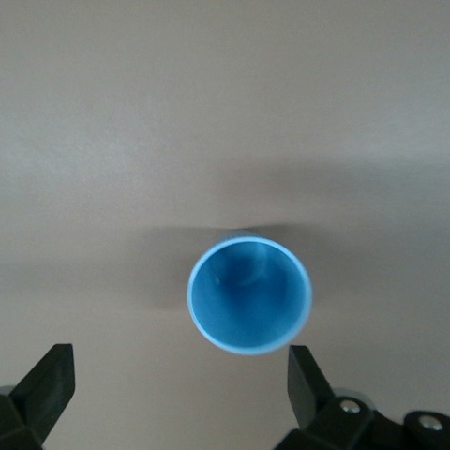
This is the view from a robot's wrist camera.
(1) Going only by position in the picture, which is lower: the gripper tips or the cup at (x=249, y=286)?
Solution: In the picture, the gripper tips appear lower than the cup at (x=249, y=286).
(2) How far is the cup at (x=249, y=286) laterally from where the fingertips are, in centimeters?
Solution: I'd say 5.5 centimeters to the right.
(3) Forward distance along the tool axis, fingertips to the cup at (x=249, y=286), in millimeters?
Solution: 188 millimeters from the fingertips.
